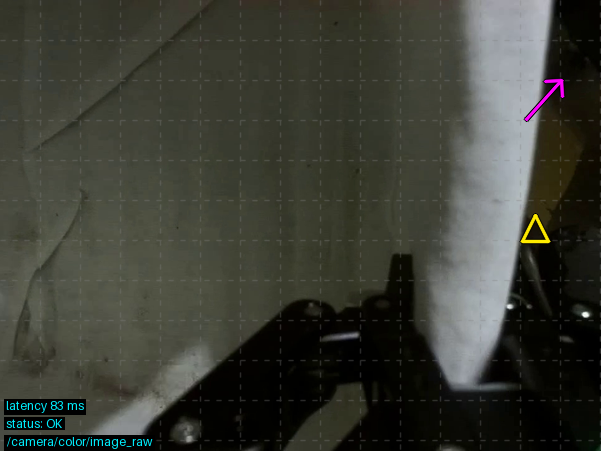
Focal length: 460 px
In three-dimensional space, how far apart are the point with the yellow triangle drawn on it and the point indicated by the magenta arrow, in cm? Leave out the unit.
53.3
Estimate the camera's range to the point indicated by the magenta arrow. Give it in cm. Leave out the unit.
95.2
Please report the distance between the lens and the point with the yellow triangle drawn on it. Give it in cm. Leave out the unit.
60.2
